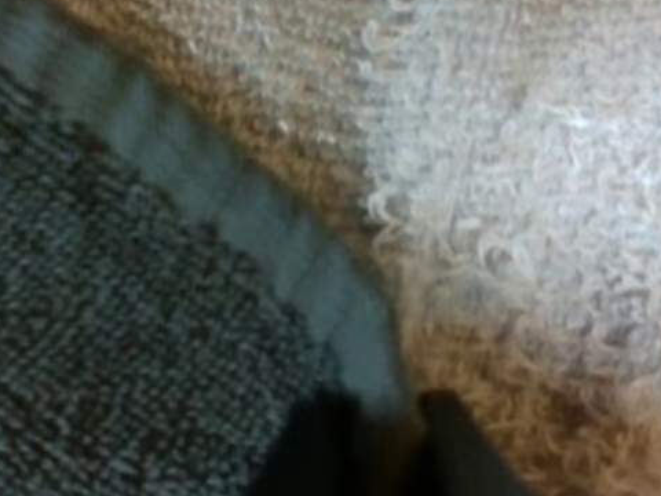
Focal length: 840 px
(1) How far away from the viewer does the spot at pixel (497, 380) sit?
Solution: It's 106mm away.
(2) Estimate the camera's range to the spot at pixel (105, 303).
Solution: The spot at pixel (105, 303) sits about 102mm away.
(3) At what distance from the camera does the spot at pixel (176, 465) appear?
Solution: The depth is 102mm.
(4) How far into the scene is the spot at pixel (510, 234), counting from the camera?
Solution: Its depth is about 102mm.
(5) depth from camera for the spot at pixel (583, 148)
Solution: Its depth is about 101mm.
